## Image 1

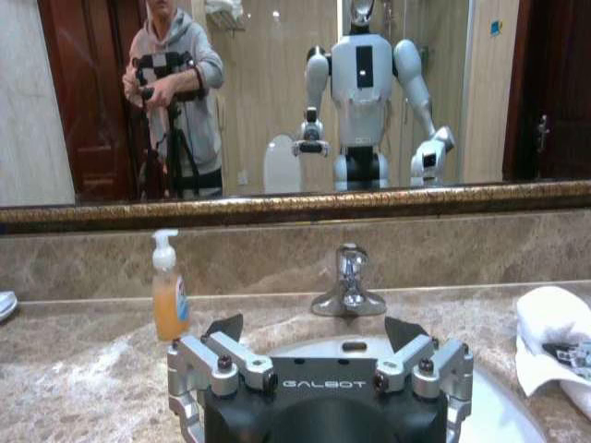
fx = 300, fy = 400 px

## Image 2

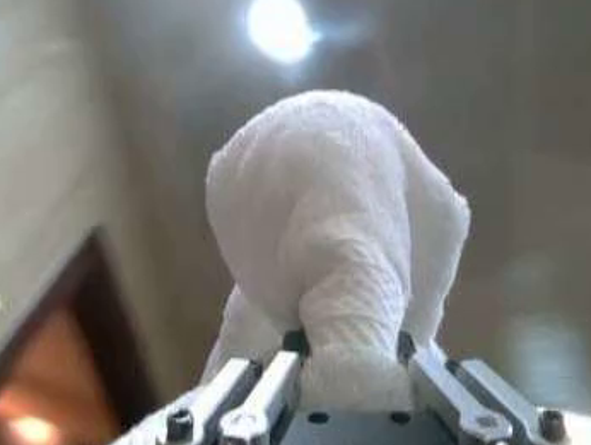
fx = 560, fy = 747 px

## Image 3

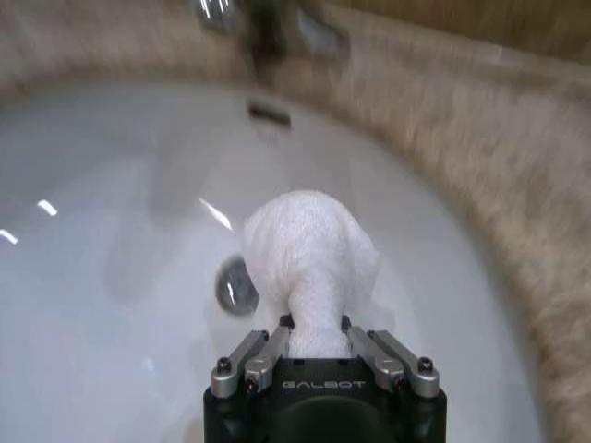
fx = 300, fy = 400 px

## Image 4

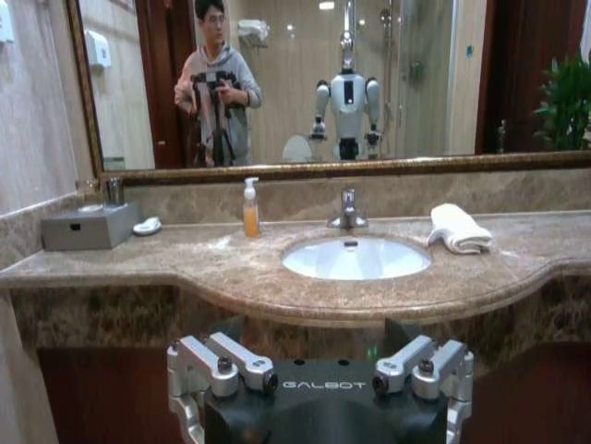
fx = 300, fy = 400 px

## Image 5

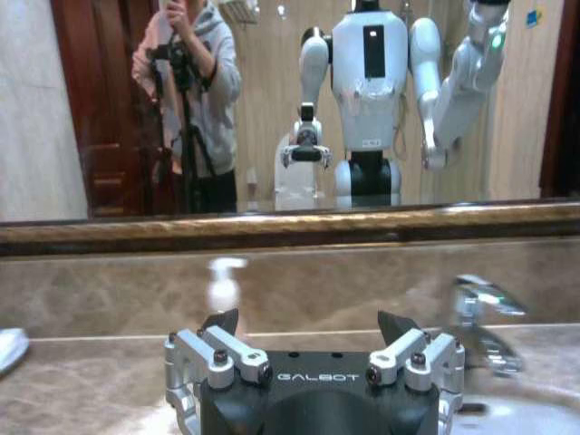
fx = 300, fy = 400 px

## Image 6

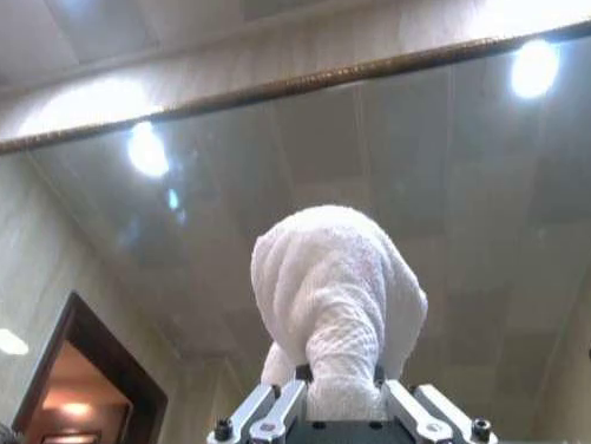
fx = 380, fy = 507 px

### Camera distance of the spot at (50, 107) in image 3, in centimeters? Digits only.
26.4

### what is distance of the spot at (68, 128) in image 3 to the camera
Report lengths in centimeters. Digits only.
26.8

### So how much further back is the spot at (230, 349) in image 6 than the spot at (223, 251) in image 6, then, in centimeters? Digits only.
46.9

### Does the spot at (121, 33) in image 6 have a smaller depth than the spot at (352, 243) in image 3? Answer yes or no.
No.

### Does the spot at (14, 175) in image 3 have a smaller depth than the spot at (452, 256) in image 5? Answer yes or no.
Yes.

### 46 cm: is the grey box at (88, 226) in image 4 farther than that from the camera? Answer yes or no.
Yes.

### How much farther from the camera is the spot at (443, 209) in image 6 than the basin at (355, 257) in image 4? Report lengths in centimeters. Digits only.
42.4

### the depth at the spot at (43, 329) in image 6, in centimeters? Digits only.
156.8

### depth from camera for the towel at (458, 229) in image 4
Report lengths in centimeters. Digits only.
85.1

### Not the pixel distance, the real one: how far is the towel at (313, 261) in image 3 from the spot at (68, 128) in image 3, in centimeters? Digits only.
24.6

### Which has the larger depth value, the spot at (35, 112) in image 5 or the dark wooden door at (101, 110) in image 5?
dark wooden door at (101, 110) in image 5

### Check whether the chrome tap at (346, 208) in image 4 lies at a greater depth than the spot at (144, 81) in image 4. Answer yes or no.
No.

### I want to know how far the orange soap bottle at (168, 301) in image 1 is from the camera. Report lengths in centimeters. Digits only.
55.2

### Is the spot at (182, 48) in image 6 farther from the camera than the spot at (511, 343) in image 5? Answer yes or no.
Yes.

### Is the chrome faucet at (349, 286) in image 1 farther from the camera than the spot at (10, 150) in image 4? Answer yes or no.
No.

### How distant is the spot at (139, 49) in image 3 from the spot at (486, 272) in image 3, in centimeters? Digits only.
32.8

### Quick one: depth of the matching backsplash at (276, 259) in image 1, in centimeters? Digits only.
65.5

